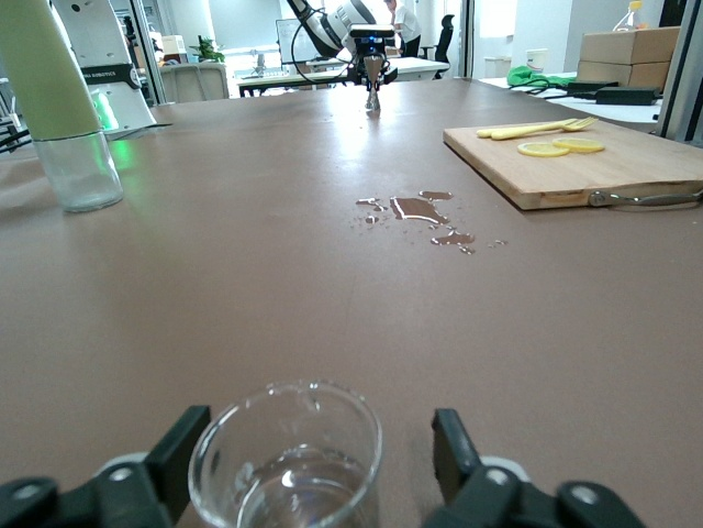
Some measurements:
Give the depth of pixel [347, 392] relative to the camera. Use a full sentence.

The depth of pixel [347, 392] is 199 mm.

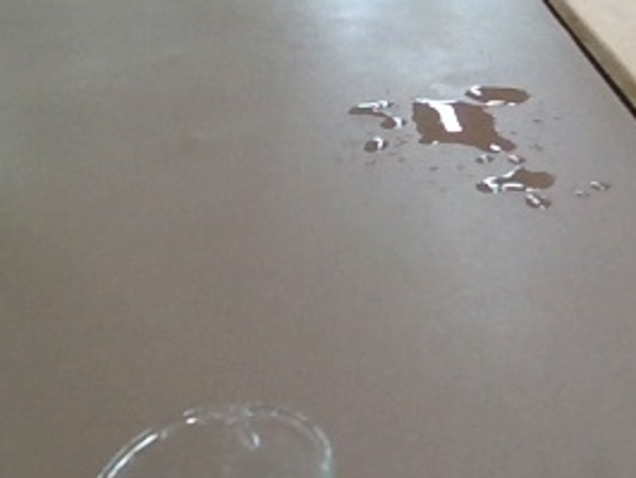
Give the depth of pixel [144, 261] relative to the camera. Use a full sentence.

The depth of pixel [144, 261] is 395 mm.

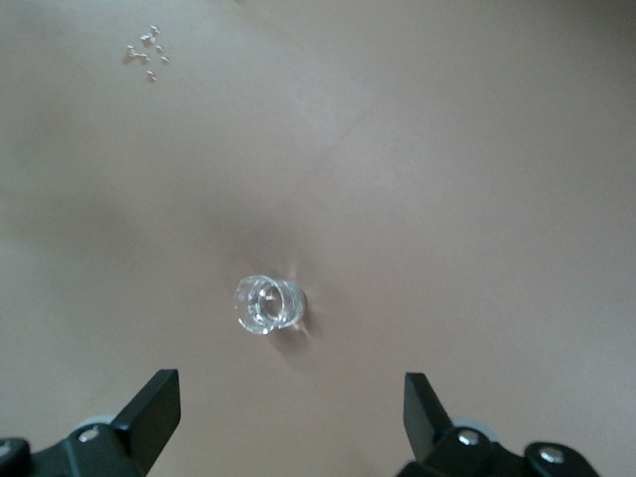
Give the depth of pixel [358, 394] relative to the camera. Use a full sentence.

The depth of pixel [358, 394] is 348 mm.

